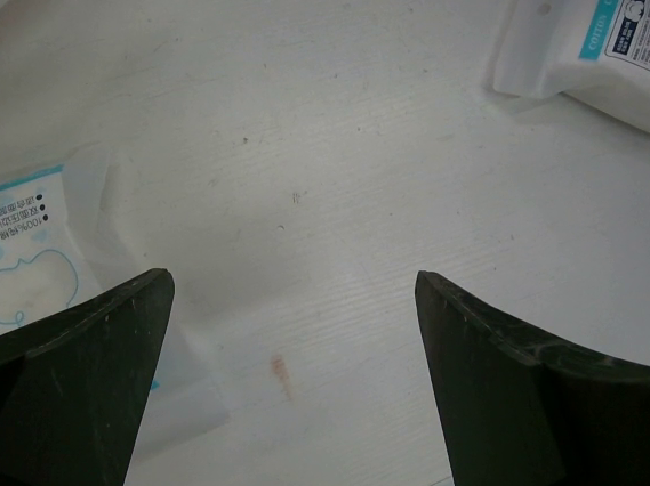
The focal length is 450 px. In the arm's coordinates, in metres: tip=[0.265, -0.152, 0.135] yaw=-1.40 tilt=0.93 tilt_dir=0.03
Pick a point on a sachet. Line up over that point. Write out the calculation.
Sachet: at (14, 243)
Where the gripper would land: (264, 264)
Offset right in the image ~ -0.121 m
Offset up in the image ~ 0.013 m
Image right, in the arm's axes = (cos(yaw), sin(yaw)) = (cos(-1.40), sin(-1.40)) = (0.170, -0.985)
Image up, in the arm's axes = (-sin(yaw), cos(yaw)) = (0.985, 0.170)
Move = offset right * image right + offset up * image up = -0.121 * (0.170, -0.985) + 0.013 * (0.985, 0.170) = (-0.008, 0.121) m
Goal = tip + move = (0.265, -0.152) + (-0.008, 0.121) = (0.257, -0.031) m
Length of the move = sqrt((-0.008)**2 + 0.121**2) = 0.121 m
Already lined up (within 0.02 m)? 0.121 >= 0.02, so no
